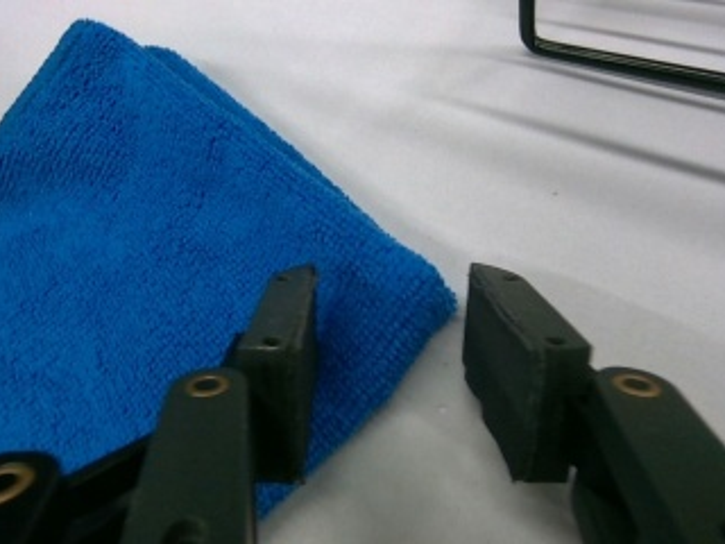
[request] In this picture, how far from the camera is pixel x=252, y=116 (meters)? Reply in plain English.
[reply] Pixel x=252, y=116 is at a depth of 0.158 meters.
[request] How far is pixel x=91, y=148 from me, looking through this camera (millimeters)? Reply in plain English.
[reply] From the viewpoint of this photo, pixel x=91, y=148 is 162 millimeters away.
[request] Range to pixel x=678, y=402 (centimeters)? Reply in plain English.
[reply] Pixel x=678, y=402 has a depth from the camera of 6.4 centimeters.
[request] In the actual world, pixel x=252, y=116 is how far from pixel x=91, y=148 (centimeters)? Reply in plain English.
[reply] A straight line from pixel x=252, y=116 to pixel x=91, y=148 would be 5.6 centimeters long.
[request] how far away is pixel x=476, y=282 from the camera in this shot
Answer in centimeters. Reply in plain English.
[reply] The range from the camera to pixel x=476, y=282 is 8.9 centimeters.
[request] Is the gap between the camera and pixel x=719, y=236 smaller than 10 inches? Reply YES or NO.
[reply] YES
